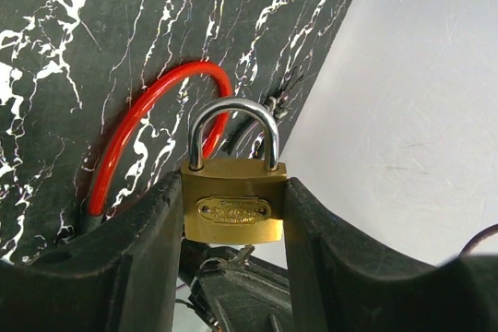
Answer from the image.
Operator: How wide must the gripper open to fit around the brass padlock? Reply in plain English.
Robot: 3.7 cm, roughly.
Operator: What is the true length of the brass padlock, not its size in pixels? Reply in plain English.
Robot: Probably 5.4 cm.
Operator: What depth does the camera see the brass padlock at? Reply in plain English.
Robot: 14.1 cm, roughly.
